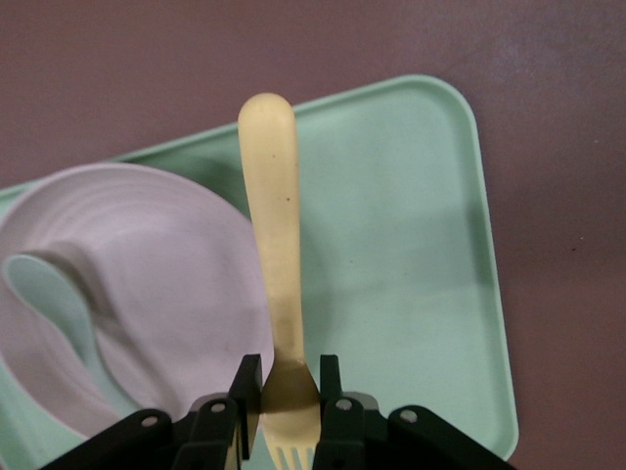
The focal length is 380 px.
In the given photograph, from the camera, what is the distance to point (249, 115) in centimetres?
11.8

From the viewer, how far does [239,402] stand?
0.404 feet

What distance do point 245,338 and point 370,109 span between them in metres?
0.16

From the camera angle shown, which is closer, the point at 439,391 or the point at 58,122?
the point at 58,122

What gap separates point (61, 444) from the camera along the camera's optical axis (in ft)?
0.96

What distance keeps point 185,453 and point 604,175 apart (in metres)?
0.24

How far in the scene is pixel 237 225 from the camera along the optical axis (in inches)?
8.87

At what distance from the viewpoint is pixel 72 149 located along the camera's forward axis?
0.23 metres

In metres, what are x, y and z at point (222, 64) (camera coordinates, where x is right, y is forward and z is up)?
(-0.051, 0.207, 0.095)

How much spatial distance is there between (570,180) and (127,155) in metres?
0.26

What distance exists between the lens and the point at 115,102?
0.22 meters

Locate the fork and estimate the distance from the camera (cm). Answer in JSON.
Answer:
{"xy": [274, 256], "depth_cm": 13.5}

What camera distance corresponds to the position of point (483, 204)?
209mm

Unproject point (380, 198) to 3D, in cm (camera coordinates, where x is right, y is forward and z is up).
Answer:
(3.7, 21.9, 2.2)

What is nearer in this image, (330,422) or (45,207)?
(330,422)

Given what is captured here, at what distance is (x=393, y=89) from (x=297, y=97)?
0.05m

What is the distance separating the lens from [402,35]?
19.6 cm

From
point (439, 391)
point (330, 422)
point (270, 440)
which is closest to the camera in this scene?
point (330, 422)
